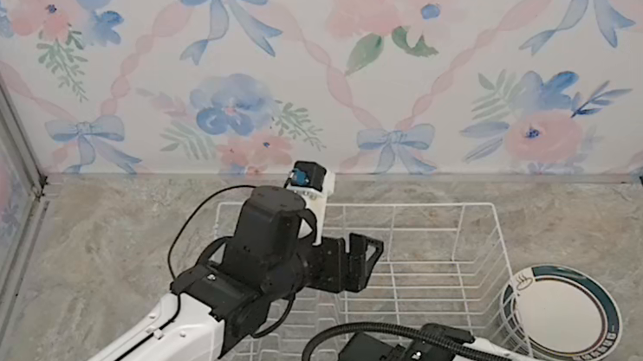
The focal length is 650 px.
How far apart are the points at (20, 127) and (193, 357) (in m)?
0.784
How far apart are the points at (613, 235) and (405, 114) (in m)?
0.427
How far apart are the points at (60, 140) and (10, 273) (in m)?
0.259
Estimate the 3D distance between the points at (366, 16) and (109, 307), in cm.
62.1
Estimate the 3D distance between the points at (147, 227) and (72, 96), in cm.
25.9
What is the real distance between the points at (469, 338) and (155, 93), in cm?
74.8
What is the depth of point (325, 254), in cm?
73.6
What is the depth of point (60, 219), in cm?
117.2
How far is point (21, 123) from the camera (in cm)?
115.8
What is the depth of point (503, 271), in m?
0.967
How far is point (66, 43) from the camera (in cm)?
104.6
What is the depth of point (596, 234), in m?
1.151
